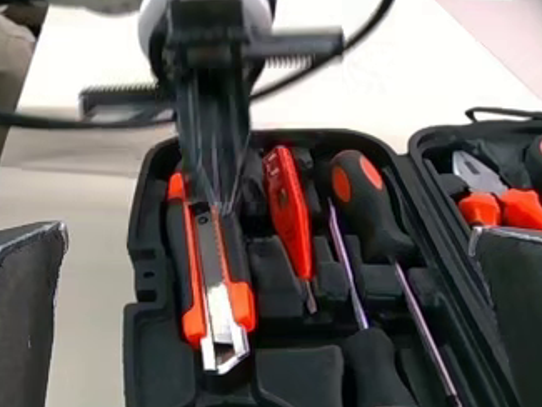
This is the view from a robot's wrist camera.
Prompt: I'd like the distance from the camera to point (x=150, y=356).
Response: Approximately 0.249 m

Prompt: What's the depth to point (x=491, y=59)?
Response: Approximately 0.565 m

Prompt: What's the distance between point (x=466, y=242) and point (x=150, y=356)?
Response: Approximately 0.151 m

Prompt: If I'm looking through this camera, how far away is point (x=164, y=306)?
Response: Approximately 0.262 m

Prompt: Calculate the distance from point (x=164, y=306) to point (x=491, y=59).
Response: Approximately 0.411 m

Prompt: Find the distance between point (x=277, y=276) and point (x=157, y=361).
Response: Approximately 0.069 m

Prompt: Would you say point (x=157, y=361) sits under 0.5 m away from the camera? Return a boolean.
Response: True

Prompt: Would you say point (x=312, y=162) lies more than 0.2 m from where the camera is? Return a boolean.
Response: True

